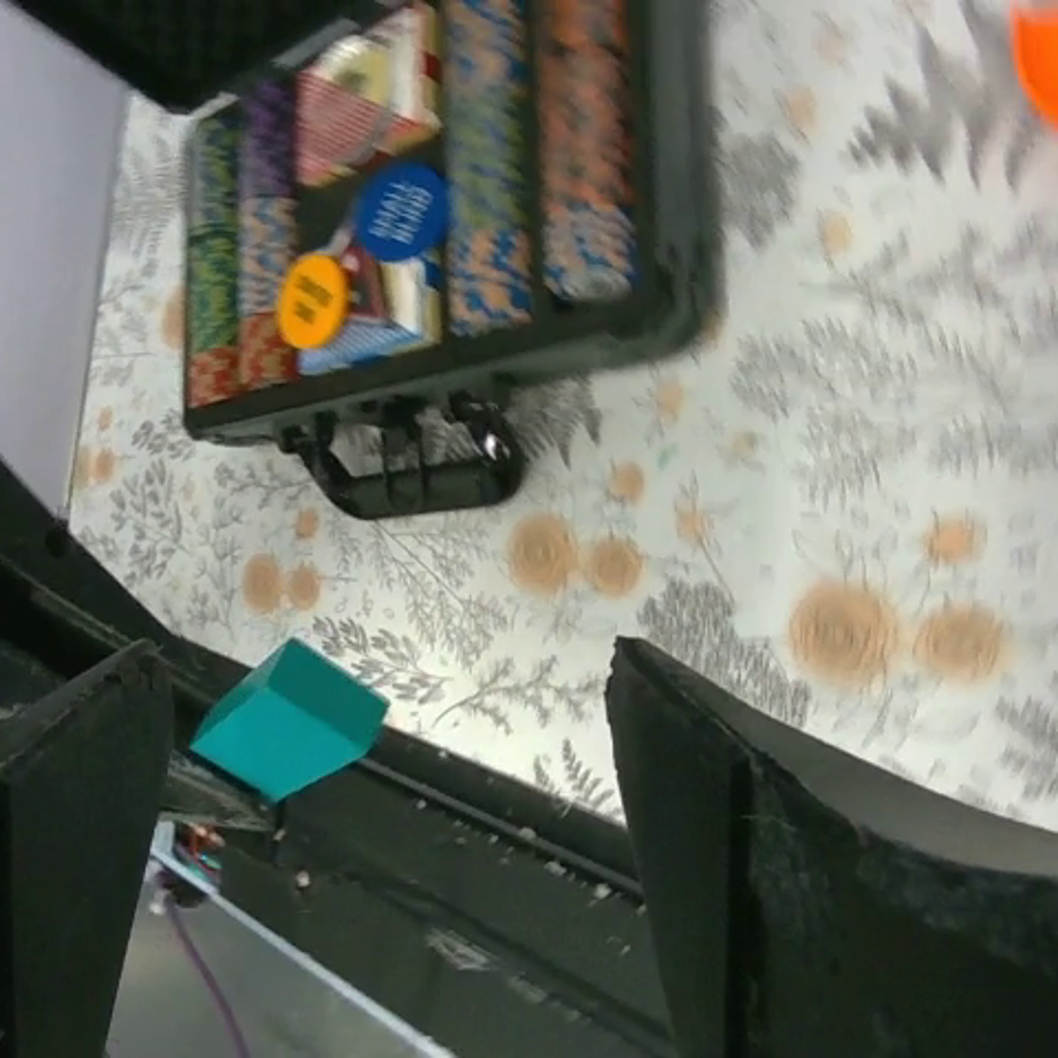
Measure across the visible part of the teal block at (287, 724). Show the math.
True span: about 2.8 cm
Endpoints: (236, 688), (346, 765)
Apparent span = sqrt((346 - 236)^2 + (765 - 688)^2) = 134 px
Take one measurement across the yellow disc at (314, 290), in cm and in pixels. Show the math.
True span: about 4.8 cm
Endpoints: (314, 254), (314, 347)
Apparent span = 347 - 254 = 93 px
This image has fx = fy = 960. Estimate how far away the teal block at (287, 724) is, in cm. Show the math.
Distance = focal length * true span / apparent span = 960 * 2.8 / 134 = 20.1 cm
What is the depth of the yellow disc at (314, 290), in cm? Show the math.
Distance = focal length * true span / apparent span = 960 * 4.8 / 93 = 49.5 cm
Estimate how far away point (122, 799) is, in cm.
12.1
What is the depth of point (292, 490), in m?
0.607
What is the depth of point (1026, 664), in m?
0.335
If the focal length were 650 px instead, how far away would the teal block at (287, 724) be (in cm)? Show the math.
Distance = focal length * true span / apparent span = 650 * 2.8 / 134 = 13.6 cm
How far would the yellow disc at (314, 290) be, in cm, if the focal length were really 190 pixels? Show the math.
Distance = focal length * true span / apparent span = 190 * 4.8 / 93 = 9.8 cm
